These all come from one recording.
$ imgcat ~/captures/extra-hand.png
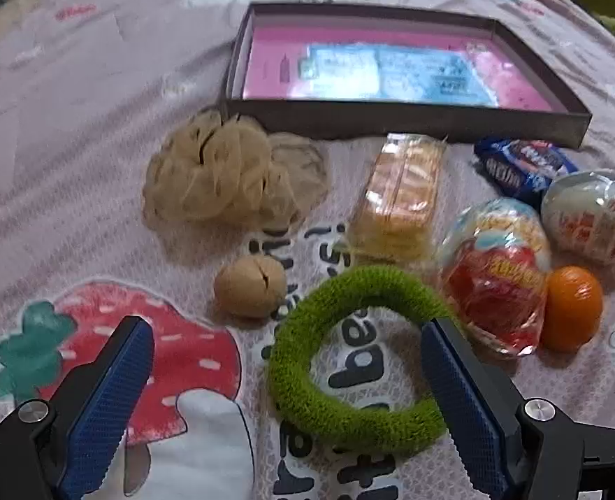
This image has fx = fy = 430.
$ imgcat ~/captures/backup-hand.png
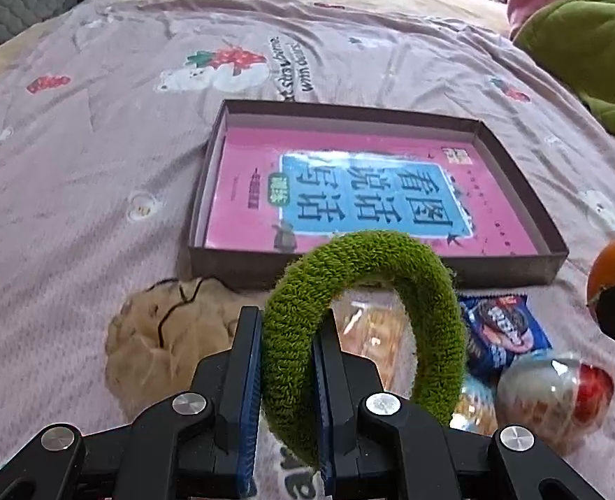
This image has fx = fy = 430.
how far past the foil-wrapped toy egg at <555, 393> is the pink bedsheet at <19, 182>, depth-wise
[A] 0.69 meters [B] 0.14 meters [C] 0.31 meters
[B]
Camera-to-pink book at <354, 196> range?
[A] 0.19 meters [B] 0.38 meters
[B]
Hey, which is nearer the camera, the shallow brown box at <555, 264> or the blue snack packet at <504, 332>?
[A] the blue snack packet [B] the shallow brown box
[A]
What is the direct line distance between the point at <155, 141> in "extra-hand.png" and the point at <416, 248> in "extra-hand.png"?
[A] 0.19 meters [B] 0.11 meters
[A]
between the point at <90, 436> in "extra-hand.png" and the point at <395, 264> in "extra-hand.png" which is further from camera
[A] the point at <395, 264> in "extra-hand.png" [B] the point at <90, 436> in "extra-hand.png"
[A]
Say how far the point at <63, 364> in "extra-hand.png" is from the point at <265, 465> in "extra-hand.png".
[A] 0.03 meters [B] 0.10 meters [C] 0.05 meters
[B]
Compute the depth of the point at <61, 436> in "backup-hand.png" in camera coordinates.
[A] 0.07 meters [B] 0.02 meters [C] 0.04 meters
[A]
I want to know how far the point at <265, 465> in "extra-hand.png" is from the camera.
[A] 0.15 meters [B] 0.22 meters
[A]
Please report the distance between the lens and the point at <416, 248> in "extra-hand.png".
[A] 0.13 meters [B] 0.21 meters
[B]
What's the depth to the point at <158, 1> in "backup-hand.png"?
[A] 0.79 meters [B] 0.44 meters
[A]
